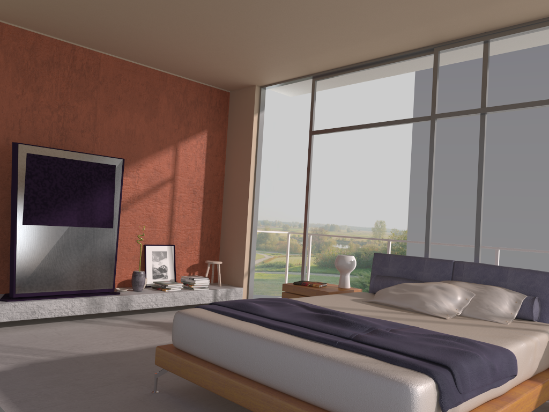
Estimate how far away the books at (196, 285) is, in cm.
634.4
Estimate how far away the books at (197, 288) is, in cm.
635.8
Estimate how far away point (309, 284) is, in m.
5.029
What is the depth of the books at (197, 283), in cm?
636.1
